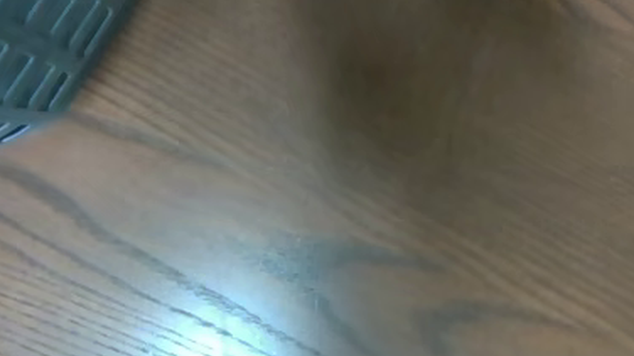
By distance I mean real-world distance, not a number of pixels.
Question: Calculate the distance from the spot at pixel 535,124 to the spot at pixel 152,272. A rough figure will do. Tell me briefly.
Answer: My estimate is 25 cm.

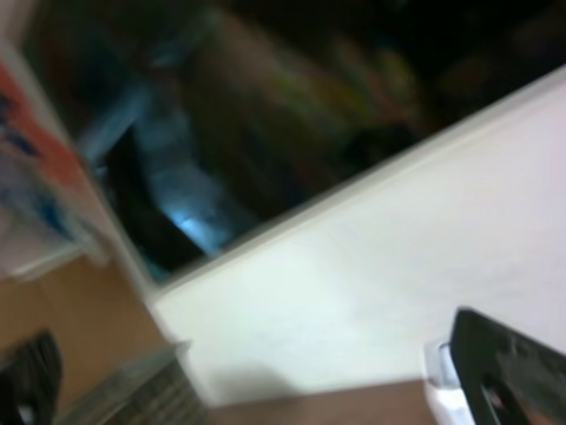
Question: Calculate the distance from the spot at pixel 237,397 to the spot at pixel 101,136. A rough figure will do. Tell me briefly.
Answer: My estimate is 80 cm.

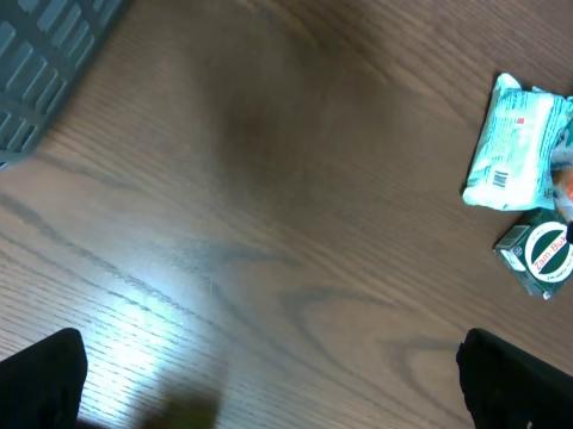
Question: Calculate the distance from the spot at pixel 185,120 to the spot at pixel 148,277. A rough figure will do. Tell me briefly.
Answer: My estimate is 13 cm.

